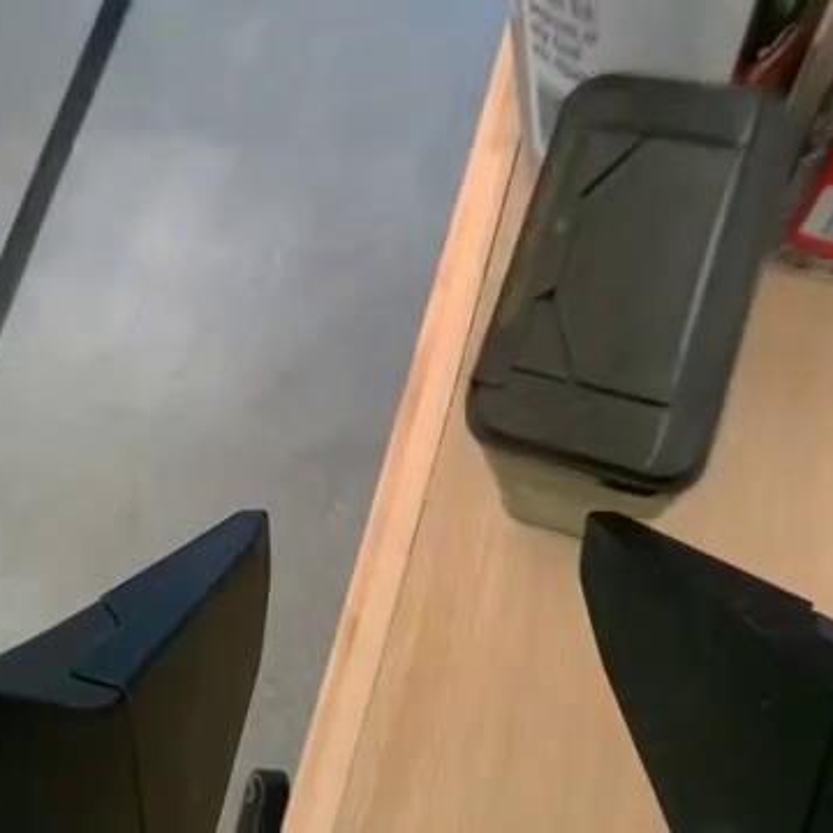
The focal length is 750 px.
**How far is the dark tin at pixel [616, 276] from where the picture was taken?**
Approximately 9.7 centimeters.

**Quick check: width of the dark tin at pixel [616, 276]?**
It's about 3.0 centimeters across.

